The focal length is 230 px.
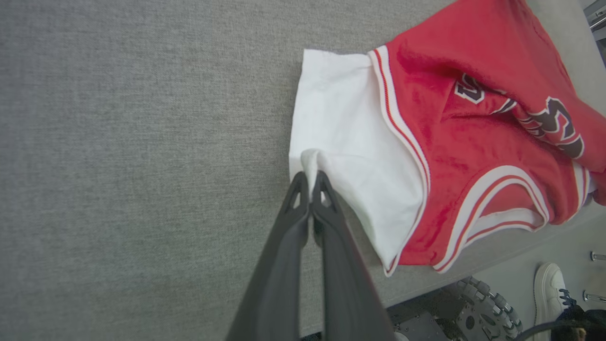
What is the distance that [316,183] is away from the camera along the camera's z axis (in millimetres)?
93

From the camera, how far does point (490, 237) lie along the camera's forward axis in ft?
0.69

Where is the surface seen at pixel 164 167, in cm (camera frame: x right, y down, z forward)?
(-7.4, 0.3, 12.2)

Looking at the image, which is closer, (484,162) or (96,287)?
(96,287)

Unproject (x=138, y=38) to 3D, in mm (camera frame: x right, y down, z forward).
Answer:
(-88, -67, 121)

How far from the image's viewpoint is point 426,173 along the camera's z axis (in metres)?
0.15

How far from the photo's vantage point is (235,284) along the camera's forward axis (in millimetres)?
134

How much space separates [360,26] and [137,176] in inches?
6.90

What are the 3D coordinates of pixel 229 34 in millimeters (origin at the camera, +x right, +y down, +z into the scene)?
(-44, -77, 137)

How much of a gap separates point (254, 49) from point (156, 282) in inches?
5.67

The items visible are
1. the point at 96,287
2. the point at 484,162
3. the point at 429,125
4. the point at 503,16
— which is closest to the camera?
the point at 96,287

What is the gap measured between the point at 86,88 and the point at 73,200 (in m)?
0.06

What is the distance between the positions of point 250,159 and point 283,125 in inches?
1.15

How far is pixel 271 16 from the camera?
14.7 cm

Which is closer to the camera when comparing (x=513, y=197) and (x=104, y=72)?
(x=104, y=72)

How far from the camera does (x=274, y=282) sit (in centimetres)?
5.8

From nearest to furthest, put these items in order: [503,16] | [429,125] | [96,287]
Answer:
1. [96,287]
2. [429,125]
3. [503,16]

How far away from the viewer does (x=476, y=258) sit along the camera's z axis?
0.20m

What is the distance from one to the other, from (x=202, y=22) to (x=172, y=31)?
0.02 metres

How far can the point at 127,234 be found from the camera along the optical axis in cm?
11.5

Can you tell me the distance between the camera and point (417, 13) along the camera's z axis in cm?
19.1

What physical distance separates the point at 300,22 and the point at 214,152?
104mm

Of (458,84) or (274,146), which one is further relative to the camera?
(458,84)
